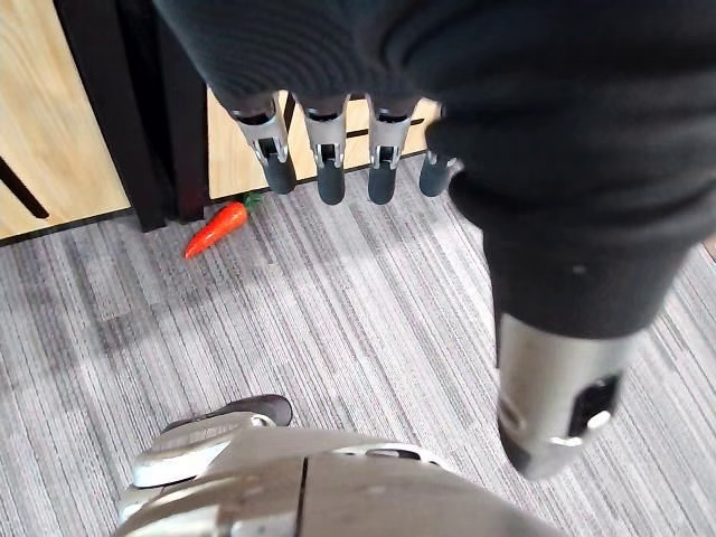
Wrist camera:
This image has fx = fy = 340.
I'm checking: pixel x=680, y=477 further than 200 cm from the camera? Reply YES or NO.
NO
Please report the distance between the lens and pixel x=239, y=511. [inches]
6.3
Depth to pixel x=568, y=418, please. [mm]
83
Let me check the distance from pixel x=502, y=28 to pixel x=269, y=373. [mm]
664
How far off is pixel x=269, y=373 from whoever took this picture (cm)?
64.3
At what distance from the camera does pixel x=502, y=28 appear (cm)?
4.9
